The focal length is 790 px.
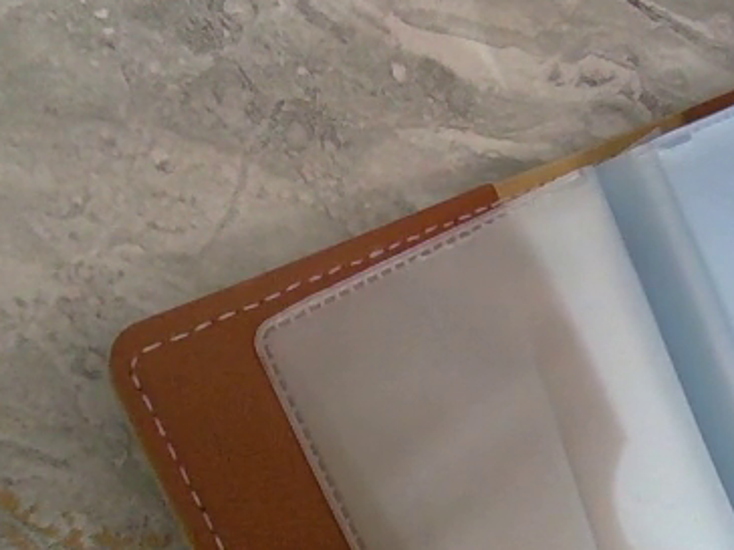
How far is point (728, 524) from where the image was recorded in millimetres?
112

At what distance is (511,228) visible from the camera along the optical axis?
0.111 metres

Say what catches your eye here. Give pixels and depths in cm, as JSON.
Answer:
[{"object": "card holder", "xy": [186, 438], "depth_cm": 9.6}]

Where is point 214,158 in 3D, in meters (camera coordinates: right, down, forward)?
(-0.020, -0.015, 0.109)

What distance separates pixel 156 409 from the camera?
96 mm

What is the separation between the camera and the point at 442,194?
0.119 meters

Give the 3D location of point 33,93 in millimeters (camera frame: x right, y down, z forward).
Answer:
(-41, -22, 103)

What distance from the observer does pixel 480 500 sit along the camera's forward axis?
0.102m

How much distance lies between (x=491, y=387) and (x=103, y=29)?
0.226ft

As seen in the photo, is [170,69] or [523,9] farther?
[523,9]

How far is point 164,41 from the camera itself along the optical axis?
0.109 metres

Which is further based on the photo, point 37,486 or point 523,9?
point 523,9

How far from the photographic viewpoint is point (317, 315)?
0.101m

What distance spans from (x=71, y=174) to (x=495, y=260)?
0.056 metres

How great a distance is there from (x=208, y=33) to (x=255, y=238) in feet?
0.094

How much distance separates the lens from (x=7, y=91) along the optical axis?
102mm
